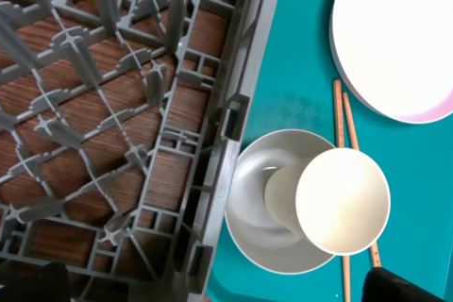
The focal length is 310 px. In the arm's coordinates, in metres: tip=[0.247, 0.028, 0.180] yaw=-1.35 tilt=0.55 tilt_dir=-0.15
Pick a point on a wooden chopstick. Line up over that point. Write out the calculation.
Wooden chopstick: at (340, 122)
Going straight down, the gripper lands at: (172, 219)
Offset right in the image ≈ 0.168 m
Offset up in the image ≈ 0.097 m
Image right, in the arm's axes = (cos(yaw), sin(yaw)) = (cos(-1.35), sin(-1.35)) = (0.219, -0.976)
Image up, in the arm's axes = (-sin(yaw), cos(yaw)) = (0.976, 0.219)
Move = offset right × image right + offset up × image up = 0.168 × (0.219, -0.976) + 0.097 × (0.976, 0.219) = (0.131, -0.143) m
Goal = tip + move = (0.247, 0.028) + (0.131, -0.143) = (0.378, -0.115) m
Distance to move = √(0.131² + (-0.143)²) = 0.194 m
Lined up before moving (within 0.02 m)? 0.194 ≥ 0.02, so no
